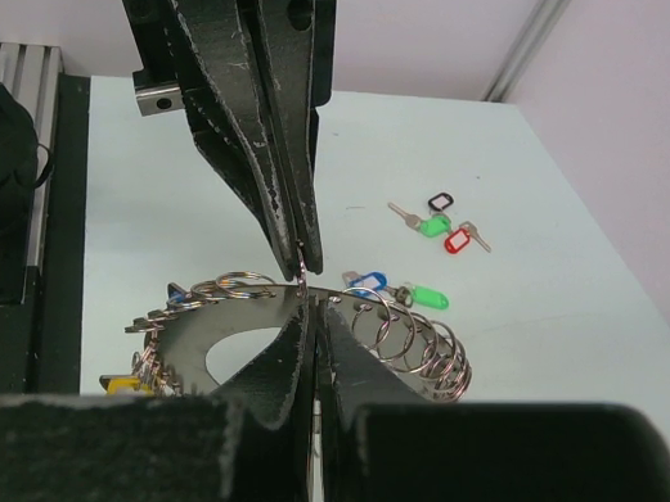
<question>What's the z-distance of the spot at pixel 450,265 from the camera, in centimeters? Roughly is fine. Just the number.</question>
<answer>63</answer>
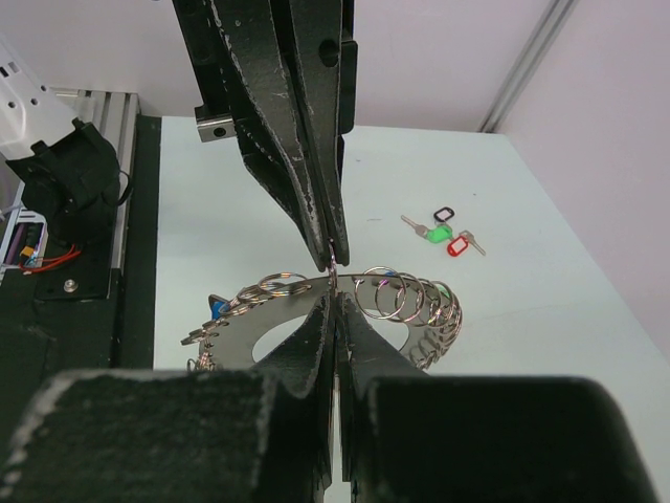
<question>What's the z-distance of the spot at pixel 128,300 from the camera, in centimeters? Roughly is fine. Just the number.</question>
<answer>47</answer>
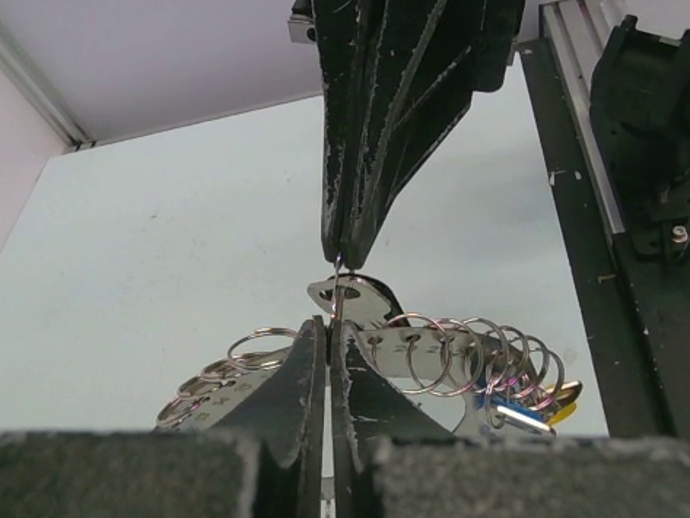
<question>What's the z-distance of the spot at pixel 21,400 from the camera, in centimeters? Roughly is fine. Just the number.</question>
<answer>59</answer>
